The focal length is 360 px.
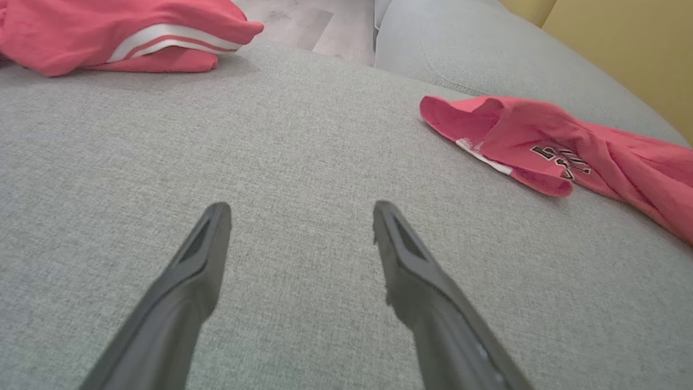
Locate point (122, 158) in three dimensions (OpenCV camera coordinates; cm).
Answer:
(-12.9, -2.1, 19.2)

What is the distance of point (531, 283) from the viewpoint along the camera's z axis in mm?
211

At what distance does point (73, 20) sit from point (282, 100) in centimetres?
16.4

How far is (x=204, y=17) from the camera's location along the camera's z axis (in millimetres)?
272

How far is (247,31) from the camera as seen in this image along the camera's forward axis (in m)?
0.306

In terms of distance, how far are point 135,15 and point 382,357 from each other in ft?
0.897

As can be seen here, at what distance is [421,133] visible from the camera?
306mm

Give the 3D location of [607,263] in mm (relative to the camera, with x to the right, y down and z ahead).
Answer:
(162, 43, 242)

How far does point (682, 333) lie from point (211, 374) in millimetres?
255

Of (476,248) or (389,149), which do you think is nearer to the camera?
(476,248)

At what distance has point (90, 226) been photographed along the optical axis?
0.158 meters

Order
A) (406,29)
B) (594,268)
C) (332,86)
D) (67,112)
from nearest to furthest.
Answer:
(67,112) → (594,268) → (332,86) → (406,29)

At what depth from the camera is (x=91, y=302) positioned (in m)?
0.137

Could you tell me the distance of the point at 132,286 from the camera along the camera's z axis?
14.6 centimetres

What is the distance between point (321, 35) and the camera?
177.9 cm

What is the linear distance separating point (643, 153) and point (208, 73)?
1.189 feet

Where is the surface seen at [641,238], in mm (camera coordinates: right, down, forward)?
(209, 31, 276)

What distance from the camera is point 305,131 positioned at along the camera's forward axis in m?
0.259

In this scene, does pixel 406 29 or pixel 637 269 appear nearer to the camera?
pixel 637 269

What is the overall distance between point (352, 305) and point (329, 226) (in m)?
0.046

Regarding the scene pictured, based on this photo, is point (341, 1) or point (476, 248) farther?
point (341, 1)

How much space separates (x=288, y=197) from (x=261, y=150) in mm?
44

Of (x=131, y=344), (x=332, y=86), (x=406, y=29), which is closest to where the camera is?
(x=131, y=344)
